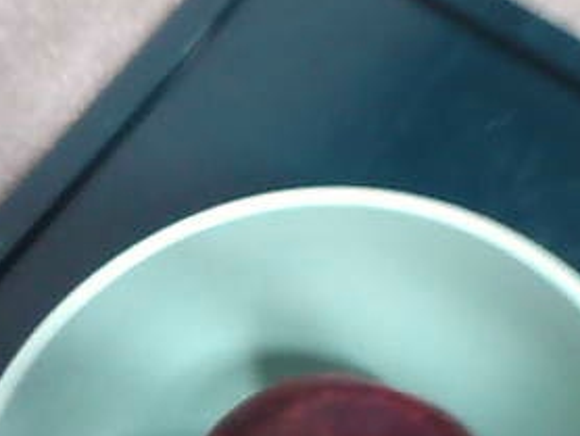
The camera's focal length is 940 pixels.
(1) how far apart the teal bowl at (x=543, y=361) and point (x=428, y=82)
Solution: About 9.3 cm
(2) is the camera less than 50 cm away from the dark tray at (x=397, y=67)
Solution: Yes
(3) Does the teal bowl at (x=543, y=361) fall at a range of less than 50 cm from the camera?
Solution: Yes
